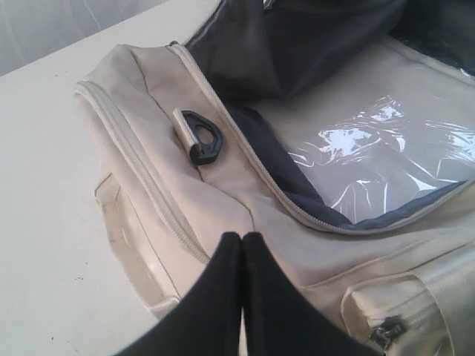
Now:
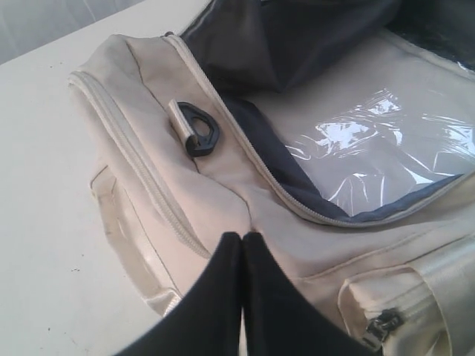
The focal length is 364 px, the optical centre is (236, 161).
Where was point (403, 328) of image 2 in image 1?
[406, 335]
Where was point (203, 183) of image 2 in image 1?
[207, 191]
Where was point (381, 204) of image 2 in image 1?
[384, 211]
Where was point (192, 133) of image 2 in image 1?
[196, 141]
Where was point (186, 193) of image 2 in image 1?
[190, 201]
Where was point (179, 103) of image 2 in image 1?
[183, 111]
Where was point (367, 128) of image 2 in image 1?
[369, 135]
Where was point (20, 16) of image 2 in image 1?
[26, 26]
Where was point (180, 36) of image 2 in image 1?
[185, 46]
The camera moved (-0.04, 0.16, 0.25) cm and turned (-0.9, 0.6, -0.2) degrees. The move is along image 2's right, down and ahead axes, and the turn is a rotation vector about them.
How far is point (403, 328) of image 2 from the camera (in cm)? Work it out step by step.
In image 1: (406, 335)
Lens distortion: small
Without the rotation = (406, 335) rotated by (0.9, -0.6, 0.2) degrees = (400, 328)
Disparity in x = 400 − 403 = -3 px, too small to triangulate
Depth by eye ≈ 16.9 cm
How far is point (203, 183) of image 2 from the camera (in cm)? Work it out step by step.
In image 1: (207, 191)
Lens distortion: small
Without the rotation = (207, 191) rotated by (0.9, -0.6, 0.2) degrees = (203, 185)
Disparity in y = 185 − 183 = 2 px, too small to triangulate
Depth by eye ≈ 20.3 cm
